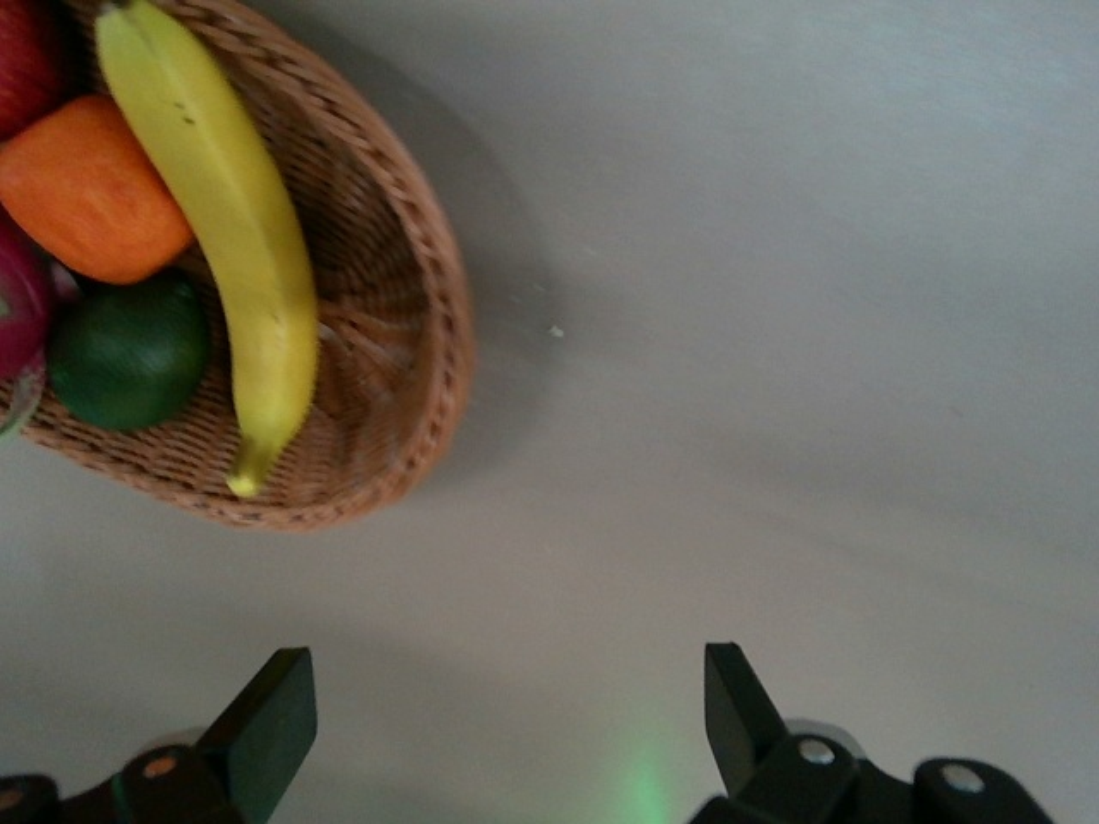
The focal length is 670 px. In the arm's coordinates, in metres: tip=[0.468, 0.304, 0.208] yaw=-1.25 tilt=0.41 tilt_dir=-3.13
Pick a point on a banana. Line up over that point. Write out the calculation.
Banana: at (184, 112)
Spot straight below the gripper: (581, 335)
Offset right in the image ≈ -0.138 m
Offset up in the image ≈ 0.113 m
Image right, in the arm's axes = (cos(yaw), sin(yaw)) = (cos(-1.25), sin(-1.25)) = (0.315, -0.949)
Image up, in the arm's axes = (-sin(yaw), cos(yaw)) = (0.949, 0.315)
Move = offset right * image right + offset up * image up = -0.138 * (0.315, -0.949) + 0.113 * (0.949, 0.315) = (0.064, 0.167) m
New position = tip + move = (0.468, 0.304) + (0.064, 0.167) = (0.532, 0.471) m
Distance to move = sqrt(0.064^2 + 0.167^2) = 0.179 m
Already lined up (within 0.02 m)? 0.179 >= 0.02, so no
